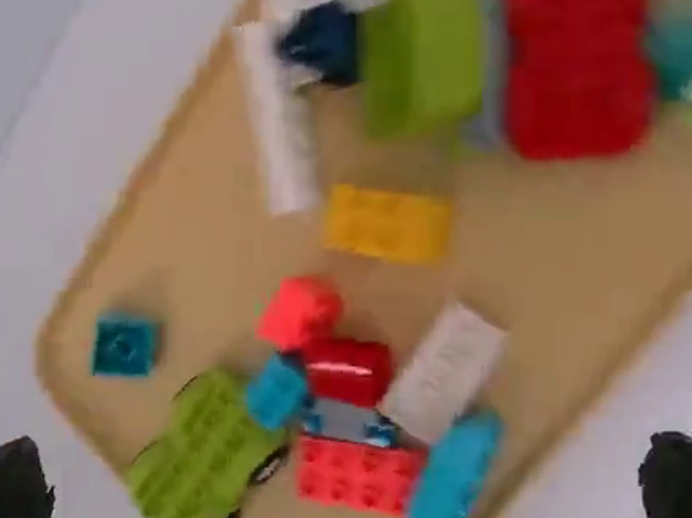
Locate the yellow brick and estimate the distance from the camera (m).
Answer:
(389, 221), 0.290 m

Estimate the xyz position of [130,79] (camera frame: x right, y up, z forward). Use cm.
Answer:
(-13.4, 11.1, 37.8)

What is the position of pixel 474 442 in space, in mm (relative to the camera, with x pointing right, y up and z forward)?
(54, -78, 263)

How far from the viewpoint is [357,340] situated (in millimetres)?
310

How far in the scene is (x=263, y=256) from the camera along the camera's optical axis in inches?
13.30

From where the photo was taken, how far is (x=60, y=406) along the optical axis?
38.0 centimetres

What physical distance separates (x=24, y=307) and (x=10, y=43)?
168mm

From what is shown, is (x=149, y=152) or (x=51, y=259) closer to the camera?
(x=149, y=152)

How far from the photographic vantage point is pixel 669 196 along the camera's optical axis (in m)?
0.27

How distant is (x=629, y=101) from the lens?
0.25 m

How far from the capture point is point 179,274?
0.36 m

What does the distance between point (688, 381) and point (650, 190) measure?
8.4 centimetres

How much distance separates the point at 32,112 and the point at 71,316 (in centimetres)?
14.1

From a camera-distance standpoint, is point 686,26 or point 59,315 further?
point 59,315

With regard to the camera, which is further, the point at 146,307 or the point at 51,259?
the point at 51,259

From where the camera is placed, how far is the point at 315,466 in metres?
0.31

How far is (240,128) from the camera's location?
13.55 inches

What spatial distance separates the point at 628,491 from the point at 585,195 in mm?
133
